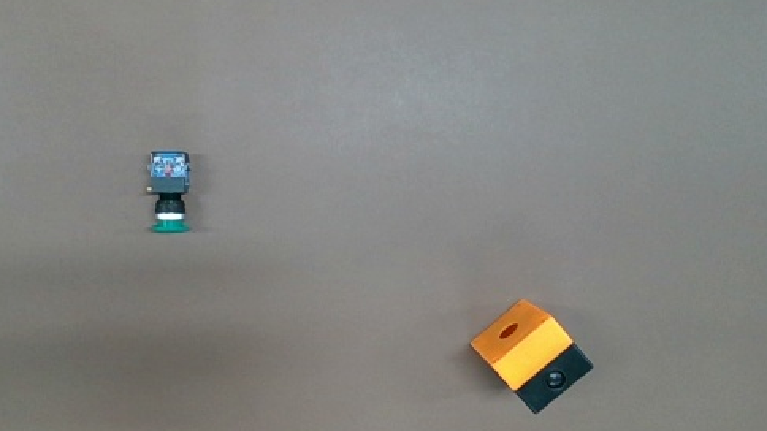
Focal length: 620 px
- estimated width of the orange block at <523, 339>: 3 inches
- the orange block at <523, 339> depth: 22 inches
